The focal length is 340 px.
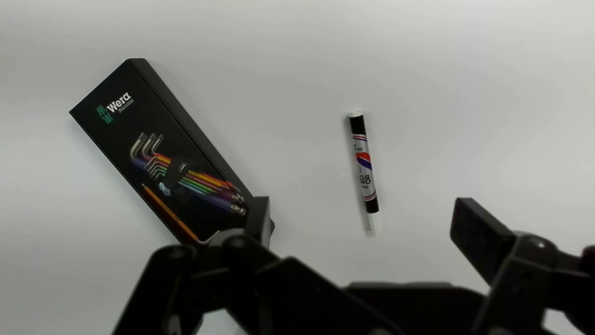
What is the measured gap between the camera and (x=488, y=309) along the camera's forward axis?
0.250ft

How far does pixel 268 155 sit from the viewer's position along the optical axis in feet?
1.312

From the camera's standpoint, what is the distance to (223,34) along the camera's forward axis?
365mm

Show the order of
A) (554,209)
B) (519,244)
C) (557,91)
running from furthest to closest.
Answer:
(554,209) > (557,91) > (519,244)

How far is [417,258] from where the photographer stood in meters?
0.426

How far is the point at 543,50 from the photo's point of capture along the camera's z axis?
1.147ft

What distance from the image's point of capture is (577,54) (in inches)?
13.72

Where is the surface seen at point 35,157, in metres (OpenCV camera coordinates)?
(-0.325, -0.014, 0.420)

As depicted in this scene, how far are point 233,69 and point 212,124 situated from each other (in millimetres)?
68

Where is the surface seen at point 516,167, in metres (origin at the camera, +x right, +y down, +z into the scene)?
(0.245, -0.002, 0.386)

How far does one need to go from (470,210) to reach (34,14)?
468 mm

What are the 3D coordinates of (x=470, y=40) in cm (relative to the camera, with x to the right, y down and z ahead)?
(17.6, -13.3, 35.1)

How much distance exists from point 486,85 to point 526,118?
0.191 feet

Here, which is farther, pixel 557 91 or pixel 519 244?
pixel 557 91

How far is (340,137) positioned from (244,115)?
0.368 ft

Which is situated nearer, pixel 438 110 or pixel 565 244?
pixel 438 110

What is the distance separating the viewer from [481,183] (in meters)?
0.393

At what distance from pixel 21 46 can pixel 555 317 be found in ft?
2.369

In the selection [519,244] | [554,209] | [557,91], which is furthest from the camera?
[554,209]

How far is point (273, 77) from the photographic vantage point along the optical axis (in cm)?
37.4

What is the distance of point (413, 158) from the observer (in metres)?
0.390

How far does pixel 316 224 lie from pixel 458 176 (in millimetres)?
175
